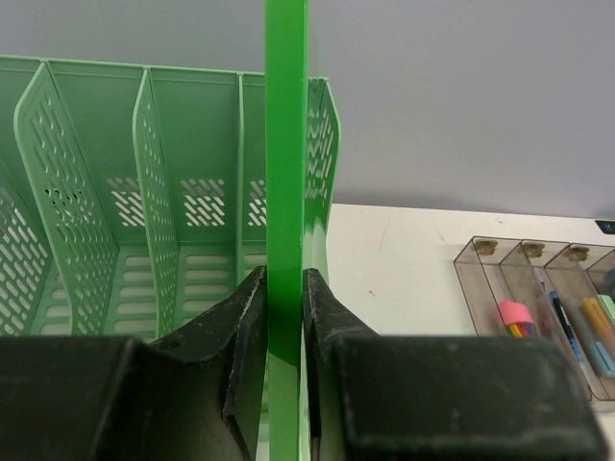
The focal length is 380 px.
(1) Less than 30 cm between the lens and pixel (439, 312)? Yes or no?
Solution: no
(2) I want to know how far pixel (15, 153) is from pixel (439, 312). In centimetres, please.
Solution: approx. 54.0 cm
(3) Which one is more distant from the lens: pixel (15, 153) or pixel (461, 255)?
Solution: pixel (461, 255)
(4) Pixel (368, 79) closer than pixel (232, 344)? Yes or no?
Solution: no
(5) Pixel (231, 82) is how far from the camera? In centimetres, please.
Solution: approx. 33.5 cm
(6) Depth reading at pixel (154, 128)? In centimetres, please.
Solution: approx. 34.6 cm
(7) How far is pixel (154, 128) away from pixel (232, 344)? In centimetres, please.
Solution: approx. 31.9 cm
